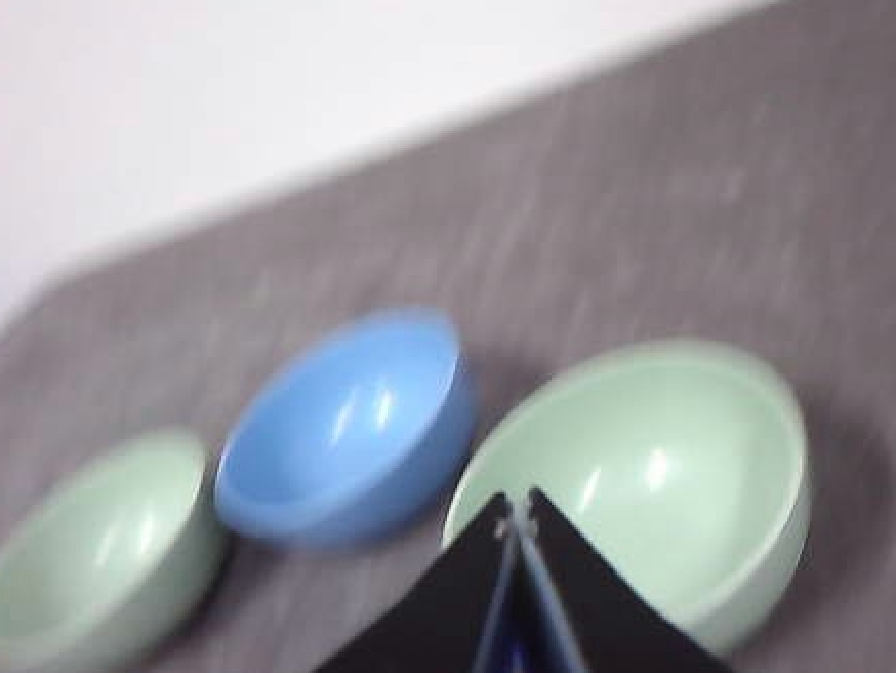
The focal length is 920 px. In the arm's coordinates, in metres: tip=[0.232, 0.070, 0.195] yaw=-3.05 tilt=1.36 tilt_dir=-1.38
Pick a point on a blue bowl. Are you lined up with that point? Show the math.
Blue bowl: pixel (351, 427)
Where the gripper would land if lowered vertically: below the image
Error right in the image ≈ -0.179 m
Error up in the image ≈ 0.296 m
Image right, in the arm's axes = (cos(yaw), sin(yaw)) = (cos(-3.05), sin(-3.05)) = (-0.996, -0.091)
Image up, in the arm's axes = (-sin(yaw), cos(yaw)) = (0.091, -0.996)
Move = error right × image right + error up × image up = -0.179 × (-0.996, -0.091) + 0.296 × (0.091, -0.996) = (0.205, -0.279) m
New position = tip + move = (0.232, 0.070) + (0.205, -0.279) = (0.437, -0.209) m
Distance to move = √(0.205² + (-0.279)²) = 0.346 m
Lined up (within 0.02 m)? 0.346 ≥ 0.02, so no
